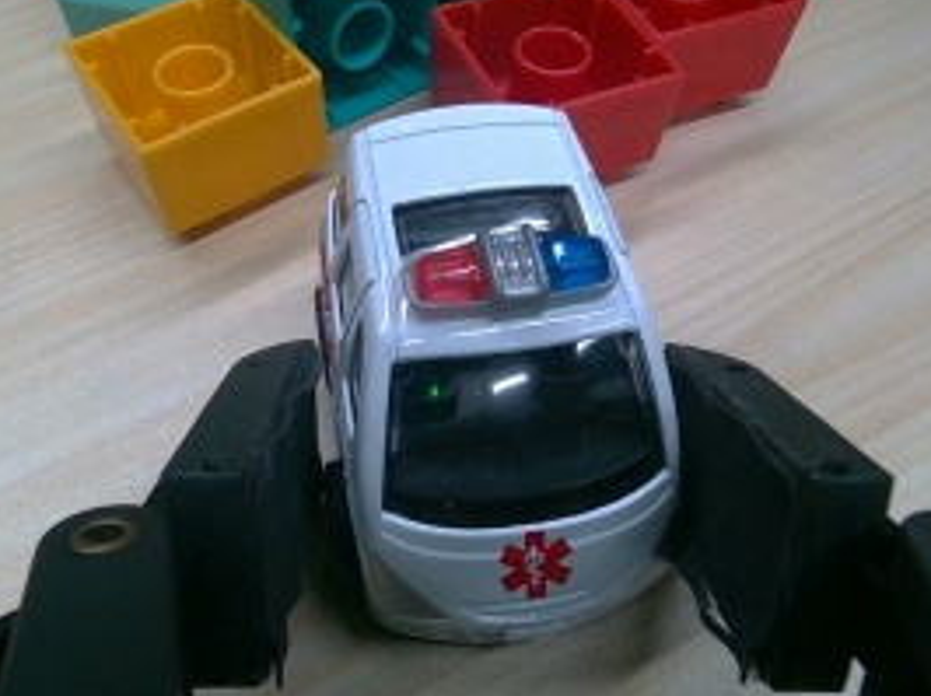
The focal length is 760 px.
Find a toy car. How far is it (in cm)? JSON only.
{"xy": [502, 473], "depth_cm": 7.6}
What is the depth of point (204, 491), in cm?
6.6
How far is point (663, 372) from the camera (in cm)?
7.8
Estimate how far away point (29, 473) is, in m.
0.110
